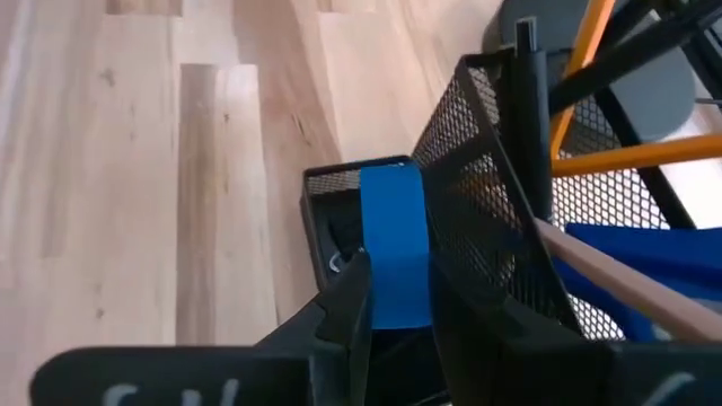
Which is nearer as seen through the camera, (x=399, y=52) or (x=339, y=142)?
(x=339, y=142)

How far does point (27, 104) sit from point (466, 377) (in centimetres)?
24.6

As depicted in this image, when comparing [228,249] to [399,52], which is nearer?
[228,249]

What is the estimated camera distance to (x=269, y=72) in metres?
0.227

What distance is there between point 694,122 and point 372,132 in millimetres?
249

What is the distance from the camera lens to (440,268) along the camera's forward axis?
0.091m

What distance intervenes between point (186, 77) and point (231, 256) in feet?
0.374

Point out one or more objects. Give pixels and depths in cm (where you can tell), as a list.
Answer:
- blue-handled scissors [653, 254]
- wall stand orange pencils [597, 158]
- black mesh organizer [474, 147]
- small blue block [394, 244]: 10.4 cm

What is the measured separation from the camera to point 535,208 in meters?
0.117

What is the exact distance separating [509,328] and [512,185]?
0.192ft

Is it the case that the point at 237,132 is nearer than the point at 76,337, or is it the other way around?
the point at 76,337

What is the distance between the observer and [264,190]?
0.195 metres

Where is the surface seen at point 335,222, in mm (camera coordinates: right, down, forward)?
(-15, 9, 178)

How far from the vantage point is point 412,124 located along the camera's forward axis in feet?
0.759

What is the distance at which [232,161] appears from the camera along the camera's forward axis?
199mm

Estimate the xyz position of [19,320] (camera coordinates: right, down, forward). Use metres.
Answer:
(-0.145, 0.049, 0.152)

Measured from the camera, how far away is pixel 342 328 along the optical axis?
0.207 ft

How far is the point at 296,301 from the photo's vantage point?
0.577 ft
